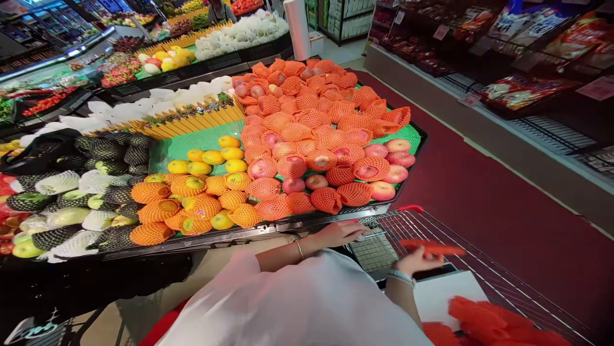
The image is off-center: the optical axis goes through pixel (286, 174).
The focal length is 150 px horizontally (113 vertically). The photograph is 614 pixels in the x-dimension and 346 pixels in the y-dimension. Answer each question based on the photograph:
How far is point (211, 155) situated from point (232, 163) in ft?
0.306

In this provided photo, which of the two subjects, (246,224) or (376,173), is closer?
(376,173)

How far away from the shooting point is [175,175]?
59.1 centimetres

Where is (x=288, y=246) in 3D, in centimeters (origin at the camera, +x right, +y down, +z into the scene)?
(0.5, 23.6, 37.6)

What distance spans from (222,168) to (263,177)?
253mm

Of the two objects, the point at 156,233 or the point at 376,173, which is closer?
the point at 376,173

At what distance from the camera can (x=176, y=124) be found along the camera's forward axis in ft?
2.326

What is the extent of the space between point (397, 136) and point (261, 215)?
672mm

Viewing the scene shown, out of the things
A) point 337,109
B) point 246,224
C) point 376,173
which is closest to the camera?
point 376,173

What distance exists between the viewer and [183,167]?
60.1 cm

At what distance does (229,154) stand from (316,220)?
0.530 m

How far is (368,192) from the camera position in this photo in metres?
0.441

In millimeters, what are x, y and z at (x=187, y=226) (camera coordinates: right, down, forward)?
(-321, 221, 490)

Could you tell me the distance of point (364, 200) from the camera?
17.37 inches

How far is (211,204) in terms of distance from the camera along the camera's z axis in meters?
0.479

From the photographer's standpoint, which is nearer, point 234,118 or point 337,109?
point 337,109

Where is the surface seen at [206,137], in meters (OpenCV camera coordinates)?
(-0.405, -0.250, 0.765)

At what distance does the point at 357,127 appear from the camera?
559 millimetres

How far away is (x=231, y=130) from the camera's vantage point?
0.753 m

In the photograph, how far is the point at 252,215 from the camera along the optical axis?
475mm

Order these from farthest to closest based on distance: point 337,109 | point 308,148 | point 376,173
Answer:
point 337,109
point 308,148
point 376,173

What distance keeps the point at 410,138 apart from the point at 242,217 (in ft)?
2.467

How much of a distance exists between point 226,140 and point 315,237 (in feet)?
1.806
